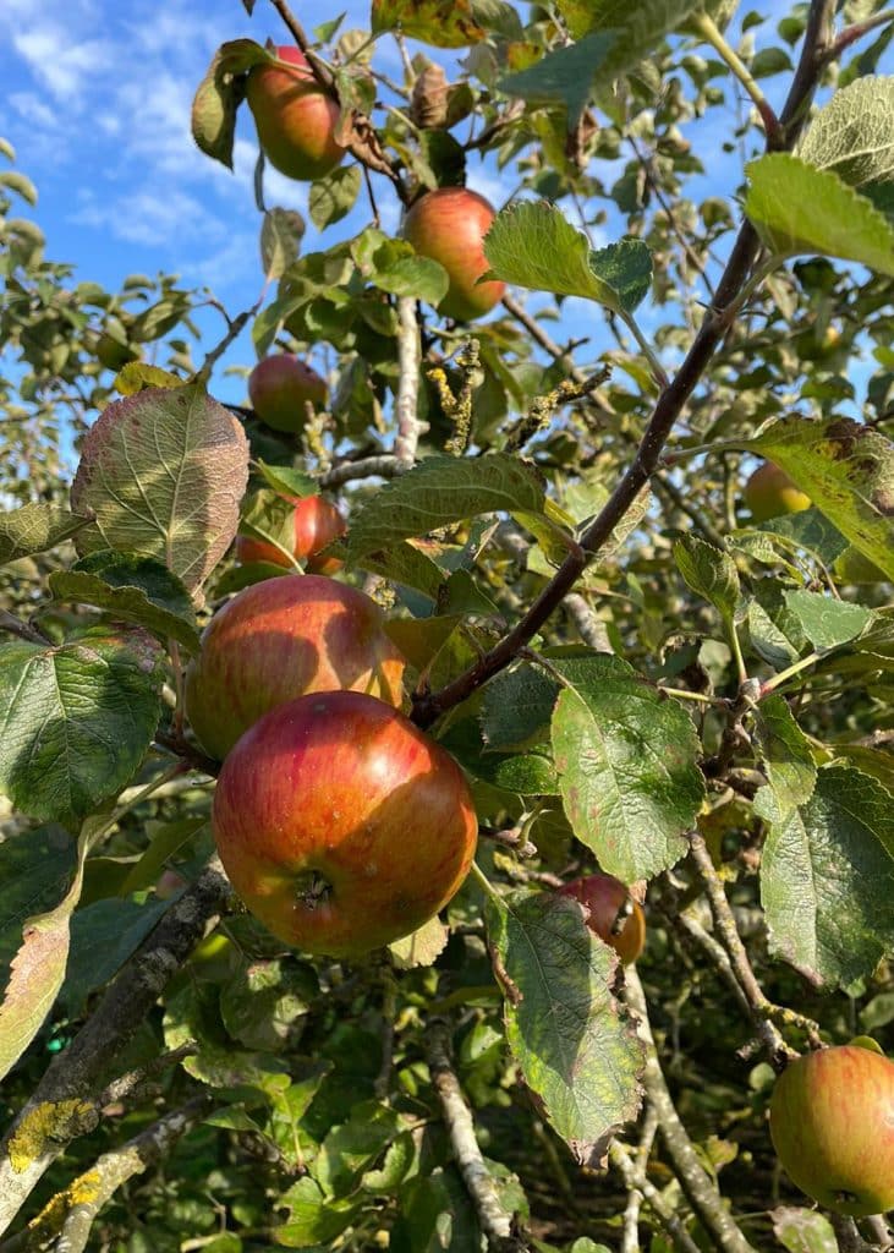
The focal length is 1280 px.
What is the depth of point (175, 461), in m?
0.427
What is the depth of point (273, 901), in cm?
38.7
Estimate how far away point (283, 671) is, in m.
0.420
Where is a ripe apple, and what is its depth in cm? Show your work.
Position in the image: (344, 824)
Endpoints: (253, 726), (429, 918)
Apparent size = √((429 − 253)² + (918 − 726)²) = 260 px
Actual size ≈ 7.7 cm
Distance = focal length × actual size / apparent size = 1280 × 7.7 / 260 = 37.9 cm
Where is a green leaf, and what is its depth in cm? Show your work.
Position in the image: (565, 1021)
Endpoints: (527, 895), (602, 1155)
Apparent size = √((602 − 527)² + (1155 − 895)²) = 271 px
Actual size ≈ 8.2 cm
Distance = focal length × actual size / apparent size = 1280 × 8.2 / 271 = 38.7 cm
